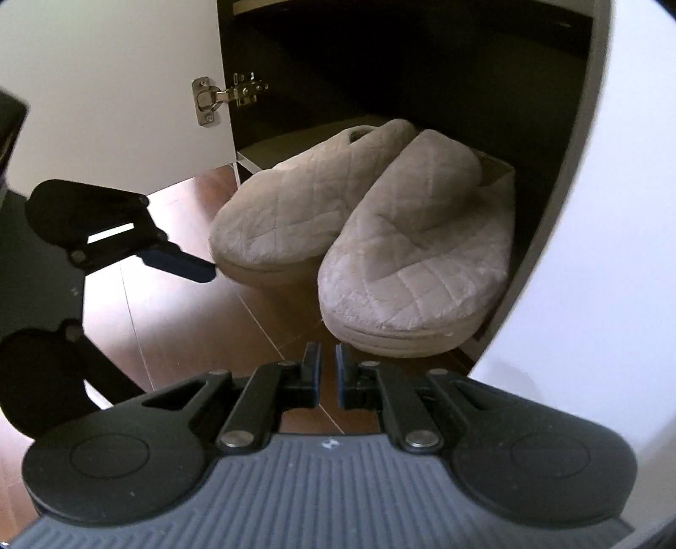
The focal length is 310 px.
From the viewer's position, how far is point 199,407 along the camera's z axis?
6.7 cm

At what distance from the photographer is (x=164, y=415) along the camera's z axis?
60mm

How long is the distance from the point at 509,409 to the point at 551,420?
1.1 cm

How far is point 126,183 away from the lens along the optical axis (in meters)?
0.358

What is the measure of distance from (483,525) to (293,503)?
31 millimetres

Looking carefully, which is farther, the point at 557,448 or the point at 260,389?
the point at 260,389

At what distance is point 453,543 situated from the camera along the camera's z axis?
32 mm

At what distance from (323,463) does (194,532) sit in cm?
2.7

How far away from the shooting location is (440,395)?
7.8 centimetres

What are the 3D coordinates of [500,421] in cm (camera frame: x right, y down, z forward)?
(3.6, 3.1, 6.0)

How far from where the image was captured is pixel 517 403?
0.066m

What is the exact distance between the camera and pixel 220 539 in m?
0.032

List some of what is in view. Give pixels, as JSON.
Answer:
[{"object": "white side panel", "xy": [592, 254]}, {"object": "metal hinge", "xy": [220, 95]}]

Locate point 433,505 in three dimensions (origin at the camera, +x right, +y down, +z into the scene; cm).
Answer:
(1.5, 3.6, 4.0)

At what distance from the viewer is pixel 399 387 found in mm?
83

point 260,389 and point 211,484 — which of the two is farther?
point 260,389

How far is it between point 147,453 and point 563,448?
8.5cm
